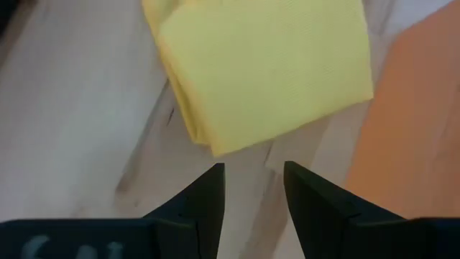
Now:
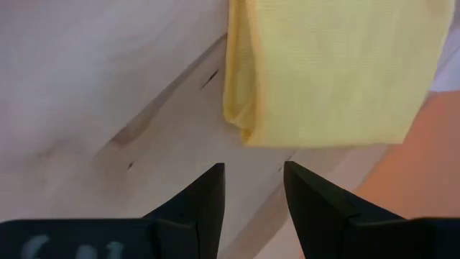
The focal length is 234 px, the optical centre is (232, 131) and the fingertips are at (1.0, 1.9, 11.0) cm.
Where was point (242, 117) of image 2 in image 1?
[202, 137]
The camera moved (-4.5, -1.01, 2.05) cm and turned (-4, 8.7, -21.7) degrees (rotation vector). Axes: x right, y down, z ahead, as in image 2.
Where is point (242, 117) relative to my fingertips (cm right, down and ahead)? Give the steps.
Same point in image 1: (202, 137)
Lens distortion: small
With the camera's turn undone = (202, 137) rotated by (4, -8.7, 21.7) degrees = (169, 102)
Shift in x = 169 − 242 = -73 px
Pixels from centre = 169 − 232 = -63 px
Depth = (focal length × move right − pixels from centre × move ahead) / shift = (234 × (-4.5) − (-63) × 2.05) / (-73) = (-1053 − (-129.15)) / (-73) = -923.85 / (-73) = 12.7 cm
Right of the camera = (x − centre x) × depth / focal length = (242 − 232) × 12.7 / 234 = 0.5 cm
Down from the camera = (y − centre y) × depth / focal length = (117 − 131) × 12.7 / 234 = -0.8 cm
From the fingertips = (right, down, depth) − fingertips = (0.5, -0.8, 12.7) − (1.0, 1.9, 11.0) = (-0.5, -2.7, 1.7) cm
Between the fingers? no
